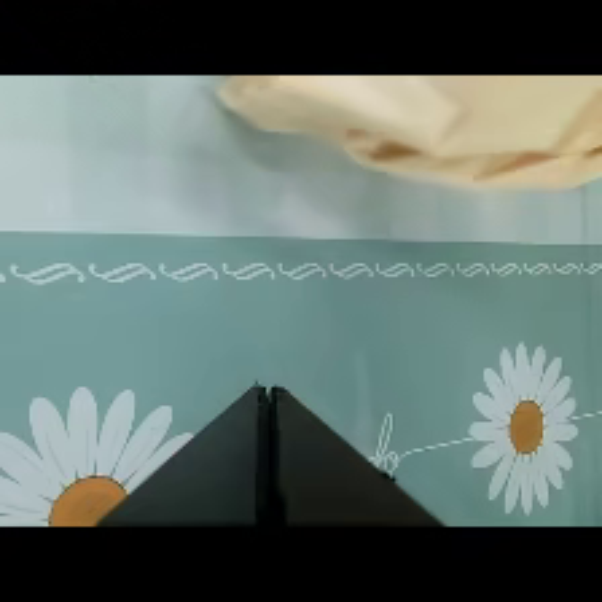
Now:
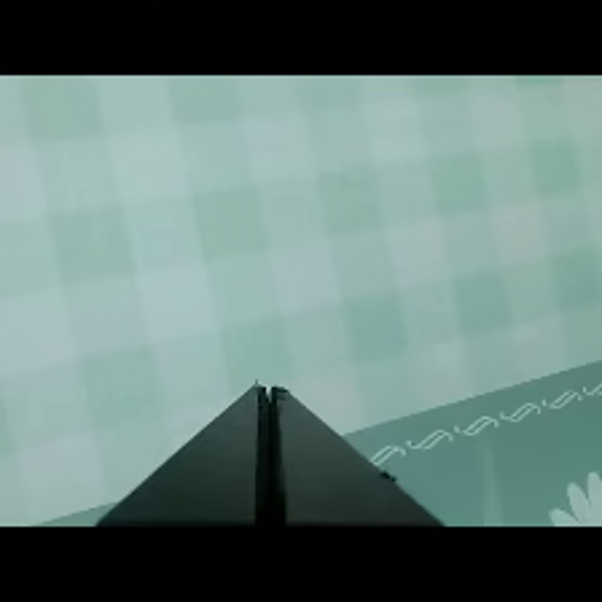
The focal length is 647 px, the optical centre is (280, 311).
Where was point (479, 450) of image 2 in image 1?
[435, 293]
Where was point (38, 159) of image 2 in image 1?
out of view
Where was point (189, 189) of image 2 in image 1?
out of view
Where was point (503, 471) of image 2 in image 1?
[452, 321]
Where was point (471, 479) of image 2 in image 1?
[425, 320]
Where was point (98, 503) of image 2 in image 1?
[57, 226]
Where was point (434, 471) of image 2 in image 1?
[394, 301]
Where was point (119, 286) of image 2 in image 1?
out of view
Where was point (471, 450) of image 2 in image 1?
[428, 291]
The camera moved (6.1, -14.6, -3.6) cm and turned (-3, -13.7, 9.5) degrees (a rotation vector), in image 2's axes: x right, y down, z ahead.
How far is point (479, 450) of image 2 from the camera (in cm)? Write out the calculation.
Match in image 1: (435, 293)
Lens distortion: small
Corrected for the turn = (435, 293) rotated by (3, 13.7, -9.5) degrees = (604, 214)
Disparity in y = 214 − 450 = -236 px
Pixels from centre = 214 − 311 = -97 px
Depth = (focal length × move down − pixels from centre × move ahead) ÷ disparity = (647 × (-14.6) − (-97) × (-3.6)) ÷ (-236) = (-9446.2 − 349.2) ÷ (-236) = -9795.4 ÷ (-236) = 41.5 cm
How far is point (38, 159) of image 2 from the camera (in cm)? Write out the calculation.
Match in image 1: out of view, so can't triangulate
Depth ≈ 34.3 cm
